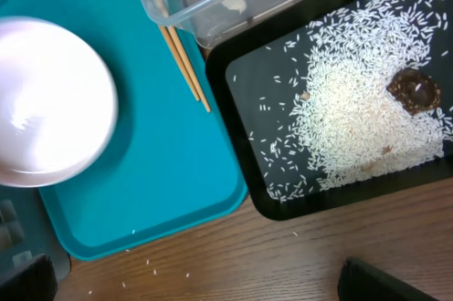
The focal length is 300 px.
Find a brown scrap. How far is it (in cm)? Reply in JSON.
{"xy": [415, 88], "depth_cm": 25.5}
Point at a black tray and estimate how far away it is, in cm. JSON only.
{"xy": [272, 205], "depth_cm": 32.7}
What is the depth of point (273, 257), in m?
0.34
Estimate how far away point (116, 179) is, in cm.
40.2
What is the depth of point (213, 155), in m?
0.35
